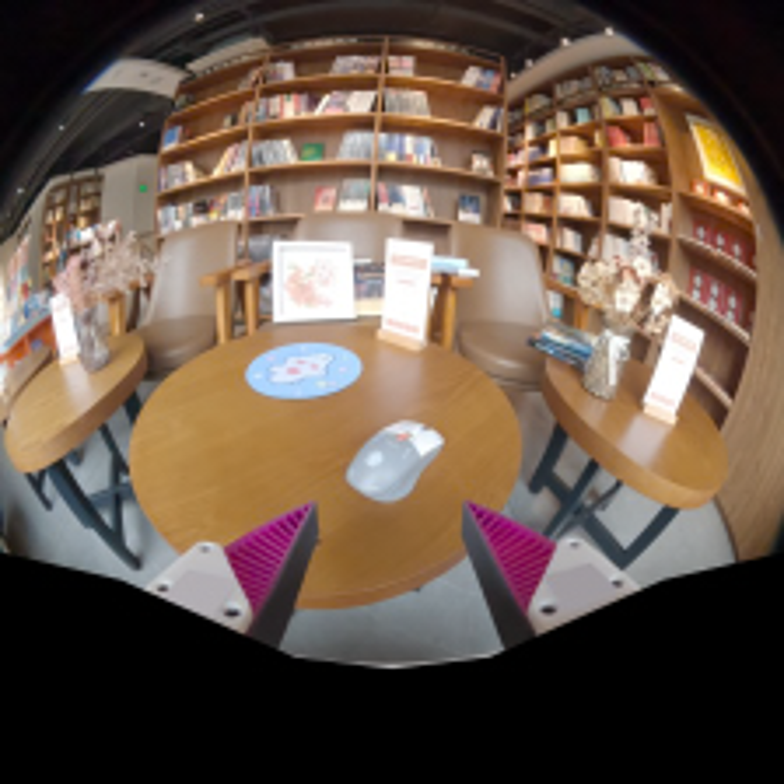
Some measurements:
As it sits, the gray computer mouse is 4 centimetres tall.
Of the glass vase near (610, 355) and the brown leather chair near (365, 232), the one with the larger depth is the brown leather chair.
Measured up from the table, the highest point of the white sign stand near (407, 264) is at 20 centimetres.
